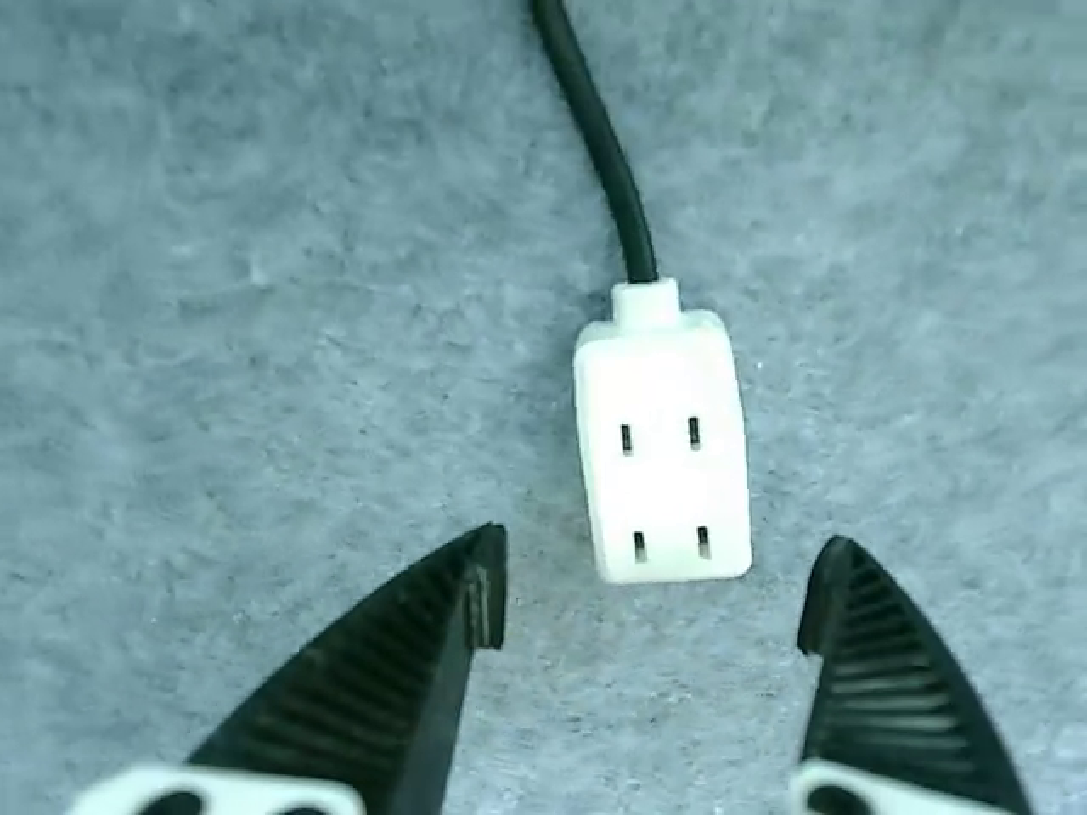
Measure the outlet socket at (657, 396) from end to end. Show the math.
True size ≈ 5.7 cm
Edge pixels: (648, 283), (673, 581)
Size in the image = √((673 - 648)² + (581 - 283)²) = 299 px
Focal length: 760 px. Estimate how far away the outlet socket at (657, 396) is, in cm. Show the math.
Depth = focal length · true size / size in the image = 760 · 5.7 / 299 = 14.5 cm
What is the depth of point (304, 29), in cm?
13.4
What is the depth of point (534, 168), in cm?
14.3
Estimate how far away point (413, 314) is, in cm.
15.7
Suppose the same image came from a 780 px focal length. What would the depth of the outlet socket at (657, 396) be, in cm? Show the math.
Depth = focal length · true size / size in the image = 780 · 5.7 / 299 = 14.9 cm
